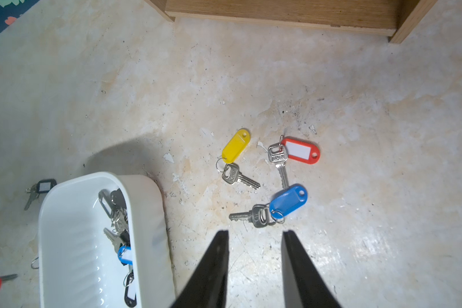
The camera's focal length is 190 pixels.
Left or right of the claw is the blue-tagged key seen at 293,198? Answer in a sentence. To reach the blue-tagged key seen at 293,198, the hand has to go right.
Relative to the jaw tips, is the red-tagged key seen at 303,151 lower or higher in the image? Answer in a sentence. The red-tagged key seen at 303,151 is higher in the image.
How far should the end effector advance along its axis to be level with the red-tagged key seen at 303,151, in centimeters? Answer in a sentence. Depth-wise, along the approach, the red-tagged key seen at 303,151 lies in front of the fingers by 13.3 centimeters.
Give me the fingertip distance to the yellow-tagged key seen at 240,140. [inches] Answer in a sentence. The Euclidean distance from the gripper fingertips to the yellow-tagged key seen at 240,140 is 6.4 inches.
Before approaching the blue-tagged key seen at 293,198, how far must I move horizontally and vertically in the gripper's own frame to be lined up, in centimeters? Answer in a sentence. To line the gripper up with the blue-tagged key seen at 293,198 in its own frame, it should move 5.3 centimeters right and 7.8 centimeters down.
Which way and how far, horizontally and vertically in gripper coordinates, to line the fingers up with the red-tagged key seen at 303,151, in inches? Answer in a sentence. The alignment correction needed for the red-tagged key seen at 303,151 in the gripper's frame is 2.6 inches right and 1.3 inches down.
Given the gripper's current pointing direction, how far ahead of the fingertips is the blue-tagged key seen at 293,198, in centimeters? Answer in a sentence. Moving straight along its axis, the tool tip reaches the level of the blue-tagged key seen at 293,198 after 10.8 centimeters.
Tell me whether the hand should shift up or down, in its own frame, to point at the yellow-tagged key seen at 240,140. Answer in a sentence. In the gripper frame, the vertical direction toward the yellow-tagged key seen at 240,140 is down.
